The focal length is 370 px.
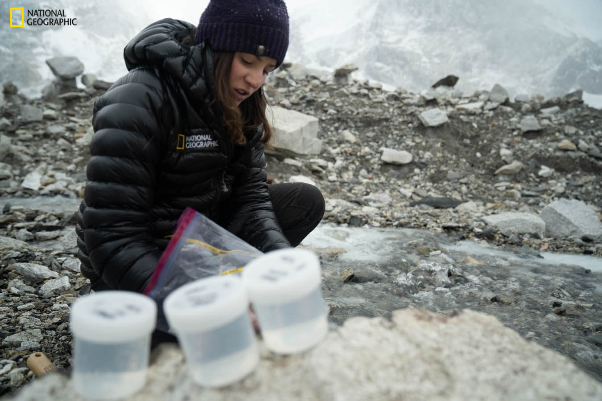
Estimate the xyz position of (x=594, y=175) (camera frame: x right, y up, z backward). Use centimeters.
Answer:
(406, 34, -511)

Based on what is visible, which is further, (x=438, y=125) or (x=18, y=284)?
(x=438, y=125)

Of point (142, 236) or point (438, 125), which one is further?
point (438, 125)

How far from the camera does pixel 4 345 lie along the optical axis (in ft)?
5.43

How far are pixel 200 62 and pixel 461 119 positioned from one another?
570 cm

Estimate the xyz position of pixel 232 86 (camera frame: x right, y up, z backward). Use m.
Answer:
(-0.28, 0.46, -1.49)

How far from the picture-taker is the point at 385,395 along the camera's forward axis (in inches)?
30.3

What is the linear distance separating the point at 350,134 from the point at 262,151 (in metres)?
4.10

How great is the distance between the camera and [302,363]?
0.86 metres

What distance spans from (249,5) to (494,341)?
1404 millimetres

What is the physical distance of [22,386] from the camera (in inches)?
56.1

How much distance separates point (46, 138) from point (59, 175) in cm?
130

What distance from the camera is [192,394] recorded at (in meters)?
0.80

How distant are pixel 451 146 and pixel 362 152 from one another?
1439 mm

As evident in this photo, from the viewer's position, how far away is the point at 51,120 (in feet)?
20.2

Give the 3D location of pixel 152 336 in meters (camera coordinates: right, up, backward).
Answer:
(-0.51, -0.47, -1.27)

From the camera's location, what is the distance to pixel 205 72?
4.67ft

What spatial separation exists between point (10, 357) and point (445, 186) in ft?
16.0

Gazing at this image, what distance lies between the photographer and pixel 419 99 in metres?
6.73

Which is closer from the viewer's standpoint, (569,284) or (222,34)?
(222,34)

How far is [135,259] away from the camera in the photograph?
48.9 inches

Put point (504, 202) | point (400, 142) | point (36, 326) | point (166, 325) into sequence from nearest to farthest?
point (166, 325)
point (36, 326)
point (504, 202)
point (400, 142)

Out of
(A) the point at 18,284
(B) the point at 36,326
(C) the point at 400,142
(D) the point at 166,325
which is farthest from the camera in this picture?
(C) the point at 400,142
